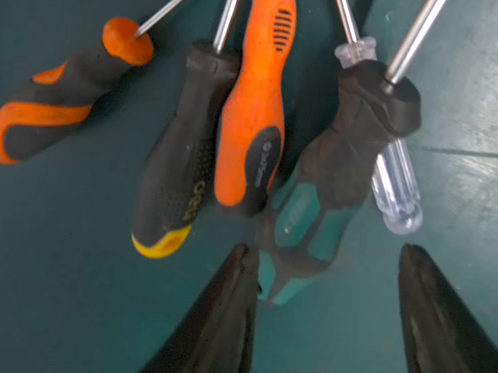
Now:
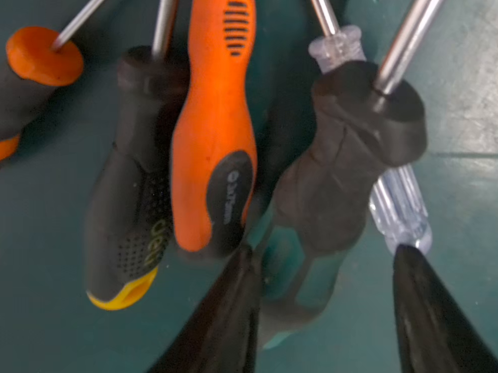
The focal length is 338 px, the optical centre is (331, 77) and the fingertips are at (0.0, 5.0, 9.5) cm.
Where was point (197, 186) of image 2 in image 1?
[239, 150]
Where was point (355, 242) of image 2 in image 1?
[360, 204]
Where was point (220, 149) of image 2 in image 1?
[260, 122]
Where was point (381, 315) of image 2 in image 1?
[383, 303]
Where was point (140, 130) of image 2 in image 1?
[197, 103]
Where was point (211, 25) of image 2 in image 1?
[263, 26]
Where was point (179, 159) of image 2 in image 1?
[227, 128]
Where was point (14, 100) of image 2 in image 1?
[101, 72]
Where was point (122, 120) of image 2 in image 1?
[185, 94]
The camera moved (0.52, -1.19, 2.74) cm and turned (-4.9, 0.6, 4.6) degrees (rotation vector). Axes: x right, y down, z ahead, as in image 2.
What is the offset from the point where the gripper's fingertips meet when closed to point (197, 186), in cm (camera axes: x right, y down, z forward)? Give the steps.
Match in image 1: (239, 150)
Lens distortion: small
Corrected for the turn = (239, 150) rotated by (4.9, -0.6, -4.6) degrees = (242, 128)
Parallax in y = 128 - 186 = -58 px
Pixels from centre = 128 - 77 = 51 px
Depth = (focal length * move down - pixels from centre * move ahead) / parallax = (338 * (-1.19) - 51 * 2.74) / (-58) = (-402.22 - 139.74) / (-58) = -541.96 / (-58) = 9.3 cm
Right of the camera: about -3.7 cm
Down from the camera: about 2.8 cm
Offset = (right, down, depth) - fingertips = (-3.7, 2.8, 9.3) - (0.0, 5.0, 9.5) = (-3.7, -2.2, -0.2) cm
Between the fingers? no
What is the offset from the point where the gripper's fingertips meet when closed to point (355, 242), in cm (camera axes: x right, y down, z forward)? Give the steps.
Match in image 1: (360, 204)
Lens distortion: small
Corrected for the turn = (360, 204) rotated by (4.9, -0.6, -4.6) degrees = (364, 169)
Parallax in y = 169 - 242 = -73 px
Pixels from centre = 169 - 77 = 92 px
Depth = (focal length * move down - pixels from centre * move ahead) / parallax = (338 * (-1.19) - 92 * 2.74) / (-73) = (-402.22 - 252.08) / (-73) = -654.3 / (-73) = 9.0 cm
Right of the camera: about 0.7 cm
Down from the camera: about 4.1 cm
Offset = (right, down, depth) - fingertips = (0.7, 4.1, 9.0) - (0.0, 5.0, 9.5) = (0.7, -0.9, -0.5) cm
Between the fingers? maybe
